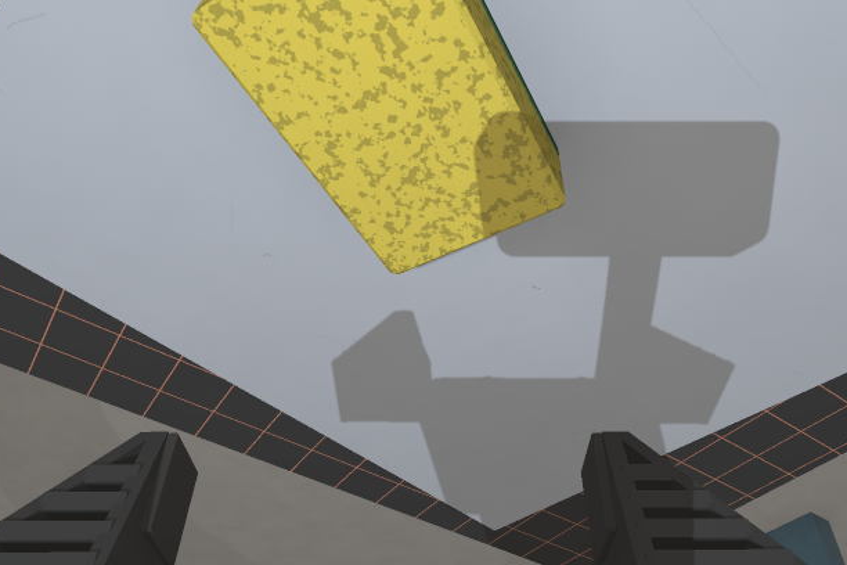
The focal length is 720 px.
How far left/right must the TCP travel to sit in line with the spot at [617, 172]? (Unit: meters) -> About 0.076 metres right.
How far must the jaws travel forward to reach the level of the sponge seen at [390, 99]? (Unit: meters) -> Approx. 0.135 metres.
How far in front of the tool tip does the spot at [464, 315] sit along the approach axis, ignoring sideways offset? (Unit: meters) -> Close to 0.162 metres.
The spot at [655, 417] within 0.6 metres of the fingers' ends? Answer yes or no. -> Yes
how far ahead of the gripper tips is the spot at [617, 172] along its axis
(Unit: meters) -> Close to 0.165 metres.
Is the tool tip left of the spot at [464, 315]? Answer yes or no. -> Yes
